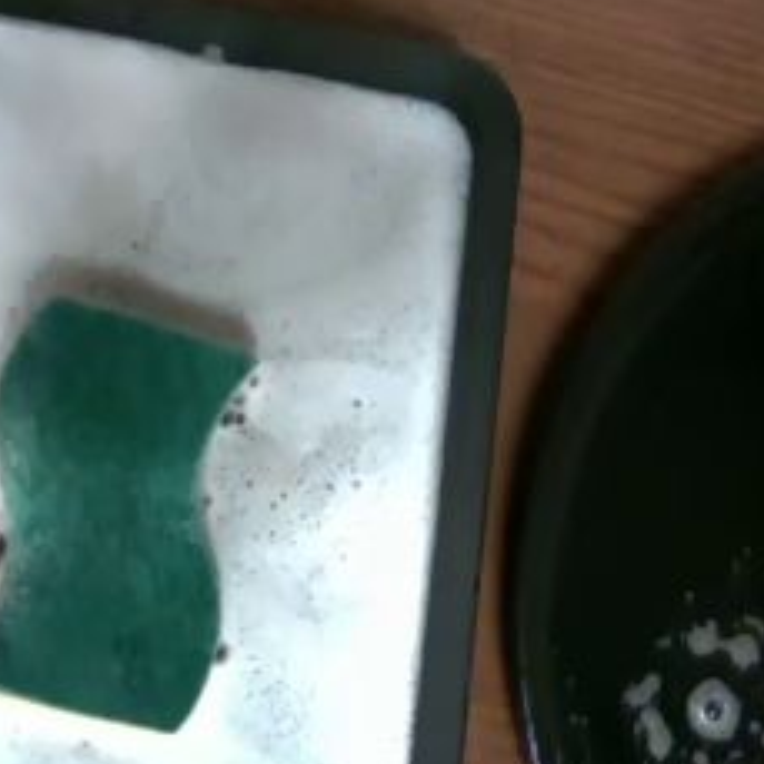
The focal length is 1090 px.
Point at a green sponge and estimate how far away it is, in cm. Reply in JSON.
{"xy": [115, 508], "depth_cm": 31.2}
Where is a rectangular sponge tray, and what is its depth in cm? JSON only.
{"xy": [485, 328], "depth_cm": 35.4}
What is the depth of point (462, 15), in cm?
38.6
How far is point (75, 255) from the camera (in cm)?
33.6
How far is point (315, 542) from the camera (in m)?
0.34
